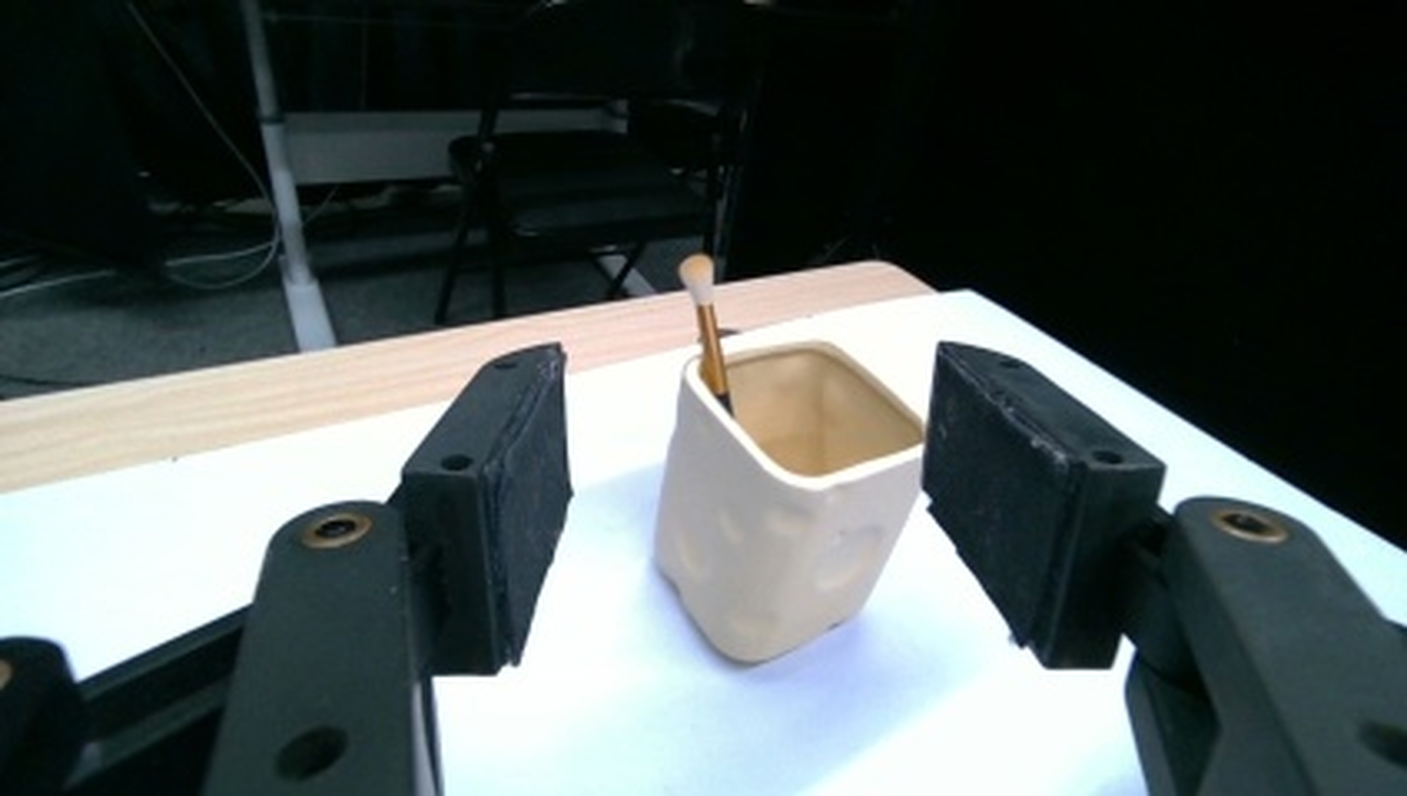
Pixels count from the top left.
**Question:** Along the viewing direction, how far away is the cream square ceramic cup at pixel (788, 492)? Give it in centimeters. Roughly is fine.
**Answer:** The depth is 24cm.

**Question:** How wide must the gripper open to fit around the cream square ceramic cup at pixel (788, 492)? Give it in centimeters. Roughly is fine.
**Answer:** roughly 10cm

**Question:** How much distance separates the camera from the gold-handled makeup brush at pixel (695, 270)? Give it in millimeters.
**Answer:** Depth: 267mm.

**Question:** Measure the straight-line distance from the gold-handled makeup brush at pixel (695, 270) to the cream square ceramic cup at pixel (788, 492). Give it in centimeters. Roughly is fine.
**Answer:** ~9cm

